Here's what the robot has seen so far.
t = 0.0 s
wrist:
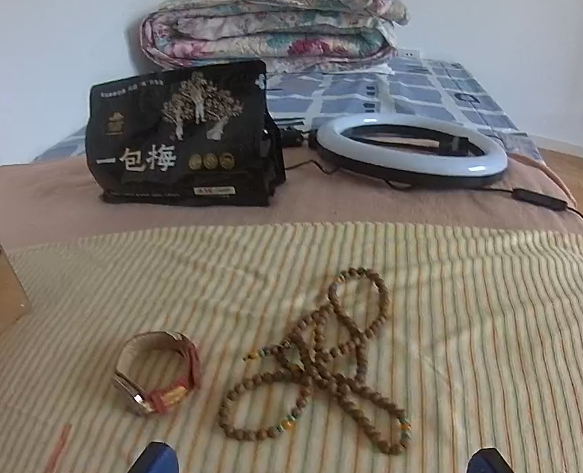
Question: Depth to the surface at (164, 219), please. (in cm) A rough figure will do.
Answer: ~44cm

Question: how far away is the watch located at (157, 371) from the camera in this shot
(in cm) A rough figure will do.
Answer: ~26cm

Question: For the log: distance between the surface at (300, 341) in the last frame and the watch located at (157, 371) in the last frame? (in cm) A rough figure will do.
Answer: ~10cm

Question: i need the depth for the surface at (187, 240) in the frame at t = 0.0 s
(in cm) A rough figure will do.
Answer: ~39cm

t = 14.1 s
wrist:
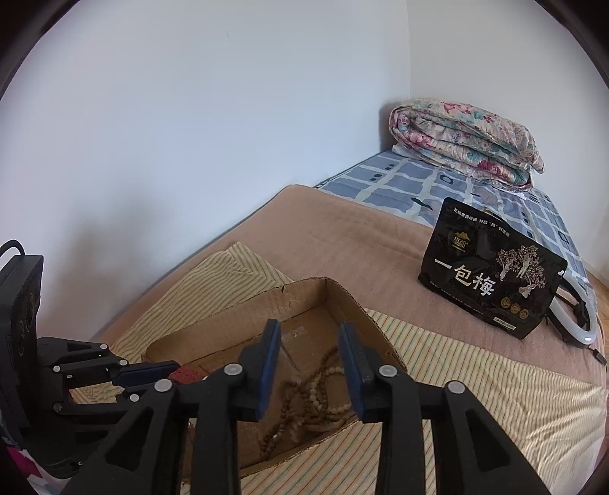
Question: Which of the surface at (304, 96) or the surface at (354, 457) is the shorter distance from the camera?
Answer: The surface at (354, 457)

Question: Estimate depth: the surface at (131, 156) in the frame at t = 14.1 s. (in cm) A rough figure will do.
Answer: ~27cm

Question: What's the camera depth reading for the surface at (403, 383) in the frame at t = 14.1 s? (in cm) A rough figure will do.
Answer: ~7cm

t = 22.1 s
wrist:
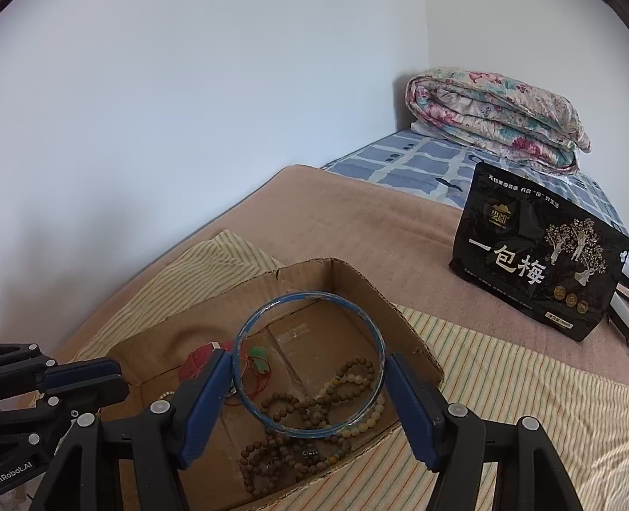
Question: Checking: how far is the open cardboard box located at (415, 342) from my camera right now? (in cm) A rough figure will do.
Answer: ~19cm

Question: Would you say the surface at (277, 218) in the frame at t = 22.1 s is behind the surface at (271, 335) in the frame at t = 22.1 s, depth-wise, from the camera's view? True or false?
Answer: True

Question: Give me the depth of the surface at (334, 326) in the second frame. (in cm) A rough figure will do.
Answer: ~30cm

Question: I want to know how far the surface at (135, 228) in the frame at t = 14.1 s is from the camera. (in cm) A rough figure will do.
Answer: ~33cm

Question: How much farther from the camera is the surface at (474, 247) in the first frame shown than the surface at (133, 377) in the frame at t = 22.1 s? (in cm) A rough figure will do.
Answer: 13cm

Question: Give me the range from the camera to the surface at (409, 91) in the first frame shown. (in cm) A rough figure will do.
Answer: ~94cm

